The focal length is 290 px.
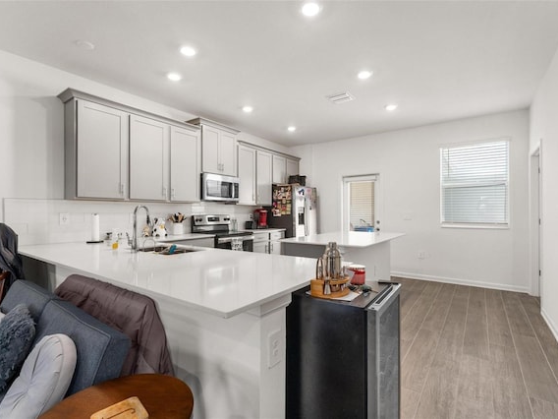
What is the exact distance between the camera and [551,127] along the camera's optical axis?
9.78 ft

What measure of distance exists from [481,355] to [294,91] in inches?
131

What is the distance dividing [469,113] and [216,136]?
393 cm

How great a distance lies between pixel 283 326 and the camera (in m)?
1.22

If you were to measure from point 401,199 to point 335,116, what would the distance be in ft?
6.64

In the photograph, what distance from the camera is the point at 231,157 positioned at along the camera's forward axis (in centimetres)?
480

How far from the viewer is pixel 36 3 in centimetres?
214

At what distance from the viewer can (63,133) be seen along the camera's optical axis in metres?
3.13

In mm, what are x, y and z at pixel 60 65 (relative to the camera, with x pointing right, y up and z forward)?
(-2233, 1471, 2998)

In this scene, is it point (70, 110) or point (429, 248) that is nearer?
point (70, 110)

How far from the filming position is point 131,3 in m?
2.13

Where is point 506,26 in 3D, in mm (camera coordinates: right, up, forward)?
(1866, 1503, 2394)

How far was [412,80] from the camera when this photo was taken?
3332mm

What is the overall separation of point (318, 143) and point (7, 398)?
6.03 meters

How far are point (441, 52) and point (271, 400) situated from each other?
3174 mm

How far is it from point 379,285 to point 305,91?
9.40 ft

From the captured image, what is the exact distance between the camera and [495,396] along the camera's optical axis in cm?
191

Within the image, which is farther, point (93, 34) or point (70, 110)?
point (70, 110)

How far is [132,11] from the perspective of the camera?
2.21m

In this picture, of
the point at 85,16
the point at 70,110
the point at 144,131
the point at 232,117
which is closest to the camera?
the point at 85,16

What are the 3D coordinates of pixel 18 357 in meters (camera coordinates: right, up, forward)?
(-1.17, -0.66, 1.31)

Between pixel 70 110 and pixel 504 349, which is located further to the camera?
pixel 70 110

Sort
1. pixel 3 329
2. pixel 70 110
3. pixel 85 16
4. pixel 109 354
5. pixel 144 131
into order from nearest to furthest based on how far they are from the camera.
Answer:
pixel 109 354 → pixel 3 329 → pixel 85 16 → pixel 70 110 → pixel 144 131
